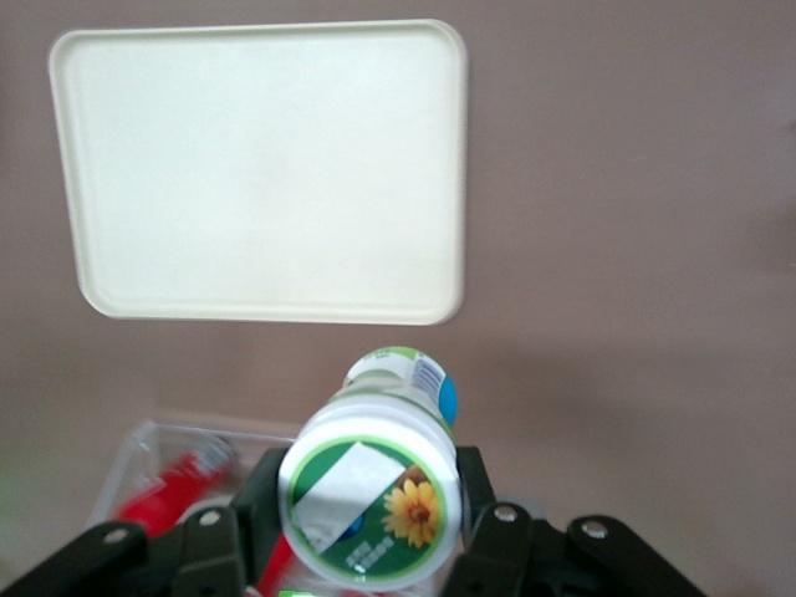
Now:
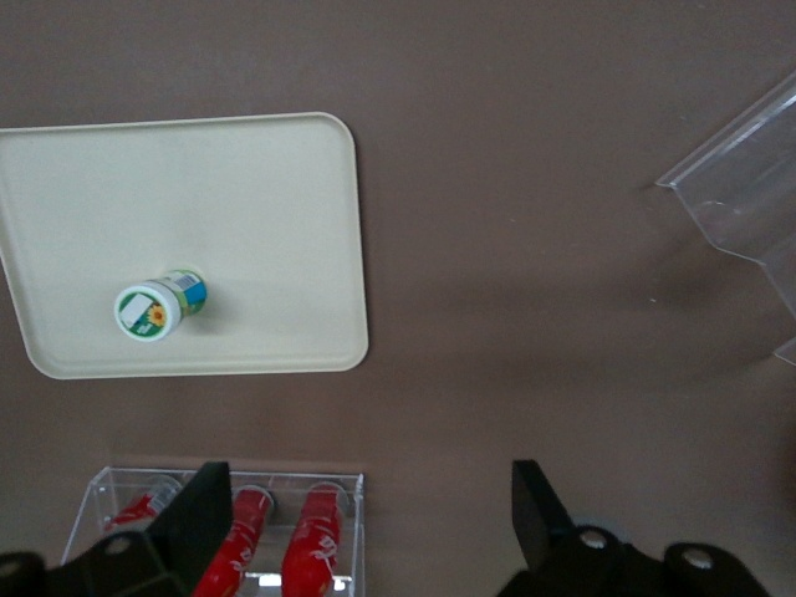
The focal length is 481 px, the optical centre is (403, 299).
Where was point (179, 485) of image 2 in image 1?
[226, 447]
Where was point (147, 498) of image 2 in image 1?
[192, 456]
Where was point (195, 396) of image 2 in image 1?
[256, 346]
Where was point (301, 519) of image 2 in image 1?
hidden
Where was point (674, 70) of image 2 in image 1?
out of view
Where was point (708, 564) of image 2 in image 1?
on the gripper
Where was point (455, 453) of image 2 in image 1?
[547, 436]
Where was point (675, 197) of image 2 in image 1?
out of view
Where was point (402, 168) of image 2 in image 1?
[517, 92]
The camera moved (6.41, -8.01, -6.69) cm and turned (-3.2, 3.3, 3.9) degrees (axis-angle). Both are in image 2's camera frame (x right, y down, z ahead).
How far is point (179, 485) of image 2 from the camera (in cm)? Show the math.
Same point in image 1: (226, 447)
Lens distortion: small
Without the rotation = (226, 447) rotated by (3.2, -3.3, -3.9) degrees = (207, 434)
Parallax in y = 434 - 485 = -51 px
Pixels from centre = 434 - 299 = 135 px
Depth = (focal length × move down - pixels from centre × move ahead) / parallax = (481 × (-8.01) - 135 × (-6.69)) / (-51) = (-3852.81 - (-903.15)) / (-51) = -2949.66 / (-51) = 57.8 cm
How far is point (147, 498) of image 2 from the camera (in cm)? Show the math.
Same point in image 1: (192, 456)
Lens distortion: small
Without the rotation = (192, 456) rotated by (3.2, -3.3, -3.9) degrees = (173, 445)
Parallax in y = 445 - 498 = -53 px
Pixels from centre = 445 - 299 = 146 px
Depth = (focal length × move down - pixels from centre × move ahead) / parallax = (481 × (-8.01) - 146 × (-6.69)) / (-53) = (-3852.81 - (-976.74)) / (-53) = -2876.07 / (-53) = 54.3 cm
